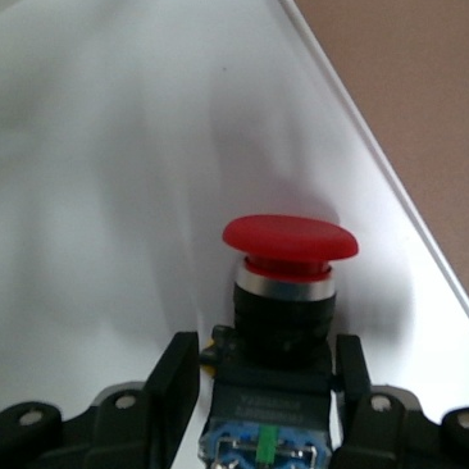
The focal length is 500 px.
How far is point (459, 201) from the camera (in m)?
0.20
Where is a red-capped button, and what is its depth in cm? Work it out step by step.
Pixel: (287, 247)
Edges: (225, 240), (352, 256)
Size in pixels = √((352 - 225)² + (256 - 240)²) = 128 px
Real size ≈ 3.7 cm
Distance from the camera = focal length · real size / size in pixels = 500 · 3.7 / 128 = 14.5 cm
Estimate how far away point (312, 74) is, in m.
0.17
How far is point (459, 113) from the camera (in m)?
0.19
